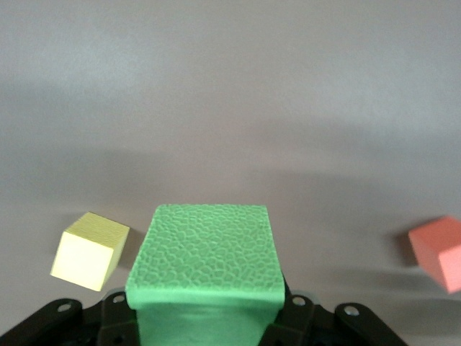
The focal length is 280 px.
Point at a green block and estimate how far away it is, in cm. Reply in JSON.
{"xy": [205, 285], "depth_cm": 10.4}
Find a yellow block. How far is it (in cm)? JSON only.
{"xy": [91, 244], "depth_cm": 32.6}
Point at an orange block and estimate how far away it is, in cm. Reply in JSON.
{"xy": [436, 241], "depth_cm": 35.3}
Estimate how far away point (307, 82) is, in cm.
33.8
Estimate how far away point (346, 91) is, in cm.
34.2
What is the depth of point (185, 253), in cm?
11.8
